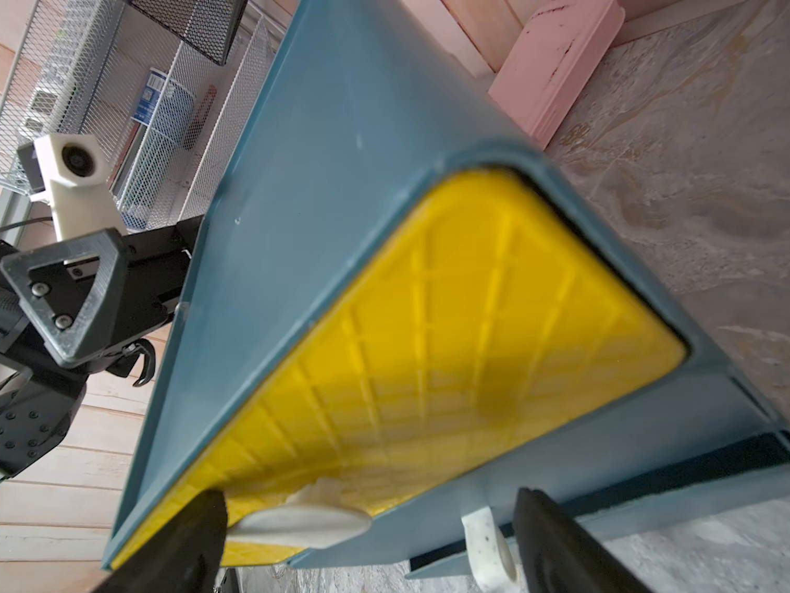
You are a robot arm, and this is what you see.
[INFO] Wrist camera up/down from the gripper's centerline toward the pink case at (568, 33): up
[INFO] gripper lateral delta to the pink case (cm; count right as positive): 16.3
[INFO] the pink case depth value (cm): 29.6
